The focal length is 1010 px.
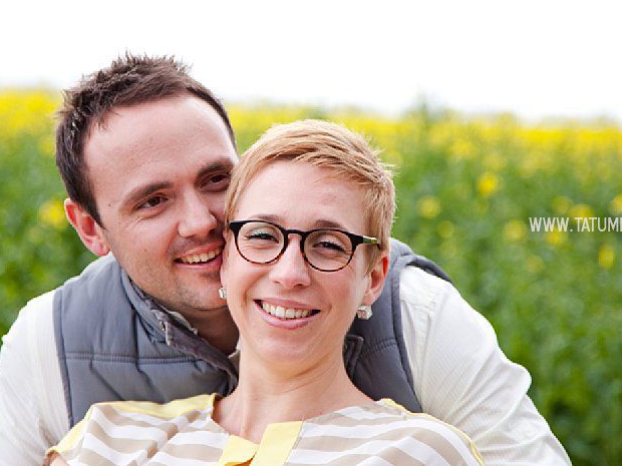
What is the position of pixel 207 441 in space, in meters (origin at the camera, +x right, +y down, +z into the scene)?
(-0.21, 0.43, 2.07)

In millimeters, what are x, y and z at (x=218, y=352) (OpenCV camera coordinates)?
(-216, 277, 2339)

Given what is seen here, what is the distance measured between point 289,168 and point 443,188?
4044 mm

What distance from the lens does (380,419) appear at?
2.01 metres

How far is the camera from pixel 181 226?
7.32 feet

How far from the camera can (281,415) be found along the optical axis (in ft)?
6.75

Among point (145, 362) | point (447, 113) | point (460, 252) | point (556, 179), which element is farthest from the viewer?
point (447, 113)

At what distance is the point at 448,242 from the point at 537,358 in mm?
1138

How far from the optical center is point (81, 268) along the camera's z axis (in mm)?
5292

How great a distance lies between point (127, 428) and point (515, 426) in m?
0.83

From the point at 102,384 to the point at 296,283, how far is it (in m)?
0.69

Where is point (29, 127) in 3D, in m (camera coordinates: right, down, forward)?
(-2.18, -0.82, 7.76)

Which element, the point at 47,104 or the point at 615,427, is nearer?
the point at 615,427

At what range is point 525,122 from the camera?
8.19 metres

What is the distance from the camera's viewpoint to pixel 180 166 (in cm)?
227

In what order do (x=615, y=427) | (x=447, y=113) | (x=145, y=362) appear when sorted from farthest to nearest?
(x=447, y=113)
(x=615, y=427)
(x=145, y=362)

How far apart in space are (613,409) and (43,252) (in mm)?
2937

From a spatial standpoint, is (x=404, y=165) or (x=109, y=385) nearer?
(x=109, y=385)

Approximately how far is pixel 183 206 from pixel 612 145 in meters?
5.05

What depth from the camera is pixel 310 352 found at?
2.00 metres

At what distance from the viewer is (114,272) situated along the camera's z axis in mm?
2540

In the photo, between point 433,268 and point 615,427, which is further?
point 615,427

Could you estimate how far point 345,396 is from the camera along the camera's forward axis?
2.09 metres
